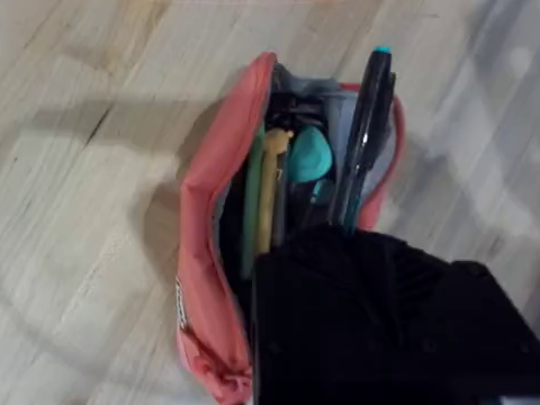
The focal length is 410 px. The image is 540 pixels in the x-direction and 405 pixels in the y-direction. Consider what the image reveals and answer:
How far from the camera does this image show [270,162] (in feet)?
0.920

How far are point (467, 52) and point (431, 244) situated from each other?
6.56 inches

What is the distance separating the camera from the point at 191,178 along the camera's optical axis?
237mm

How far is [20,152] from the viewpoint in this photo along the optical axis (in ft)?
0.884

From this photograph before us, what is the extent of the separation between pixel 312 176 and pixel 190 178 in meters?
0.093

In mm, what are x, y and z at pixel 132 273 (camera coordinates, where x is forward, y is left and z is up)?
(292, 100, -52)

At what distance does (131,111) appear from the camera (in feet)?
0.945

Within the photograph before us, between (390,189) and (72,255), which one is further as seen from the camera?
(390,189)

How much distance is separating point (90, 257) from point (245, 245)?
0.112 metres

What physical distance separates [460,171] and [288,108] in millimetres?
173

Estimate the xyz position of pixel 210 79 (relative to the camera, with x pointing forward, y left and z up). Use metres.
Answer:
(0.303, 0.044, 0.091)

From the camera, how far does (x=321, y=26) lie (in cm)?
32.5

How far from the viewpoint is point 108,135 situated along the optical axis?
0.934 feet

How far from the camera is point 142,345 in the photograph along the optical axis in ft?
0.969

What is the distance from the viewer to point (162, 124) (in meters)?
0.294

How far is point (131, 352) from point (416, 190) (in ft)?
0.858

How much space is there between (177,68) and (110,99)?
0.173 feet

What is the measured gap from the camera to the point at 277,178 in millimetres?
287

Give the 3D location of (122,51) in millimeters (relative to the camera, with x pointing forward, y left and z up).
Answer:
(285, 105, 107)

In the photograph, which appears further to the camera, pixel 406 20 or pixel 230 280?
pixel 406 20

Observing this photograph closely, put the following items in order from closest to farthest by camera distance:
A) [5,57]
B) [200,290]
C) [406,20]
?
[200,290] < [5,57] < [406,20]

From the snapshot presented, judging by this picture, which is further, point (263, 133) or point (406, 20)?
point (406, 20)

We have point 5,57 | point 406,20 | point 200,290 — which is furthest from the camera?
point 406,20
